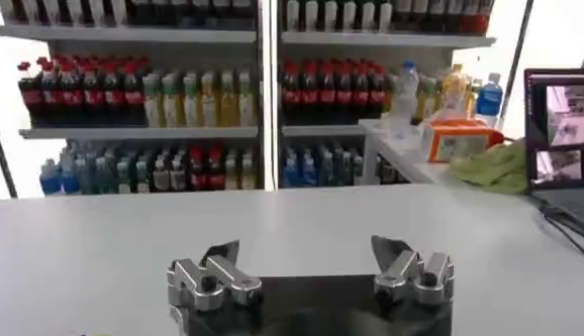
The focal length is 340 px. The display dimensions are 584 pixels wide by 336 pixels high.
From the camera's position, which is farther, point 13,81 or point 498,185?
point 13,81

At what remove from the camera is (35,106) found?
4.147 feet

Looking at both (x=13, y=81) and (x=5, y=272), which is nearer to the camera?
(x=5, y=272)

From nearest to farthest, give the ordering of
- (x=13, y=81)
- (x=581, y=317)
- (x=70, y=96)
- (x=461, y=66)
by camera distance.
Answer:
(x=581, y=317)
(x=461, y=66)
(x=70, y=96)
(x=13, y=81)

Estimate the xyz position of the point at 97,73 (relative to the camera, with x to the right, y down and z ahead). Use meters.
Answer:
(-0.731, -0.356, 1.273)

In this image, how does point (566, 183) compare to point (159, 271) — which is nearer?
point (159, 271)

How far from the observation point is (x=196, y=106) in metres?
1.32

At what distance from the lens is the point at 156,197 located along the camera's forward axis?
61.6 cm

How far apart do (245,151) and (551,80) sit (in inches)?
45.06

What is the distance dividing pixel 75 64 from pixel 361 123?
1.13m

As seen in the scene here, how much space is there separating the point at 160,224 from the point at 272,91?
787 mm

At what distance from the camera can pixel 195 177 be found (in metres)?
1.39

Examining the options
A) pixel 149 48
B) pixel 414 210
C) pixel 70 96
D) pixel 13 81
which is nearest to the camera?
pixel 414 210

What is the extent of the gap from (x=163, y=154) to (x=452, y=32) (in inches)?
52.16

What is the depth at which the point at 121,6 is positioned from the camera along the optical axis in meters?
1.20

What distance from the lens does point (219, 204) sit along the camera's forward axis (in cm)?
59.3

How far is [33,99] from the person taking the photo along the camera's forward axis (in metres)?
1.25

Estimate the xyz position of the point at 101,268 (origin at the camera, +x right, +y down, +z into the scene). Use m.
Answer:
(-0.243, 0.129, 0.425)

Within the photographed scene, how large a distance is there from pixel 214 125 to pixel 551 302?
1.19 meters

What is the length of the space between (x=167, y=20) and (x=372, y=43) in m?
0.78

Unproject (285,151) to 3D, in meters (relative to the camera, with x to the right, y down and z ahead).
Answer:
(-0.029, -0.073, 1.551)

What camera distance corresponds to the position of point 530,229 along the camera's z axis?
531 millimetres

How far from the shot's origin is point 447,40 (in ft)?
4.34
